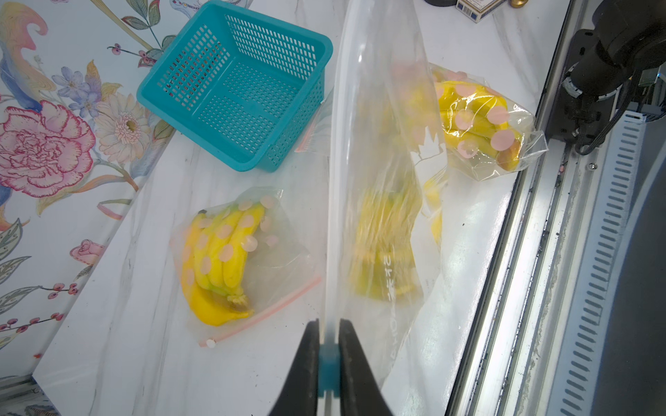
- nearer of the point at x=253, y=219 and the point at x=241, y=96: The point at x=253, y=219
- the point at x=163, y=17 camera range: 50.2 centimeters
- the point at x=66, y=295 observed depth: 49.8 centimeters
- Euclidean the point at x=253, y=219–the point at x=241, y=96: 31.5 centimeters
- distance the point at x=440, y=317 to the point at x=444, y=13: 54.8 centimeters
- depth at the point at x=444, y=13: 48.3 centimeters
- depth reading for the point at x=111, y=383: 42.6 centimeters
